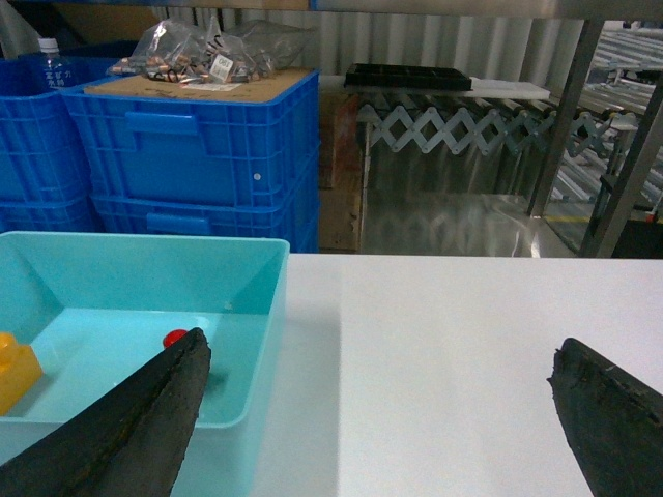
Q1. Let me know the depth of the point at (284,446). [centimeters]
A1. 35.9 centimeters

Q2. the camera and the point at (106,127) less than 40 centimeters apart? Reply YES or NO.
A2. NO

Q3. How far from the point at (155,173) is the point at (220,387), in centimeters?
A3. 38.6 centimeters

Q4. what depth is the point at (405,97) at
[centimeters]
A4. 148.5 centimeters

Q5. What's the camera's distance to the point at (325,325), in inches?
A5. 19.4 inches

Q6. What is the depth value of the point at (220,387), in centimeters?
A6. 40.3 centimeters

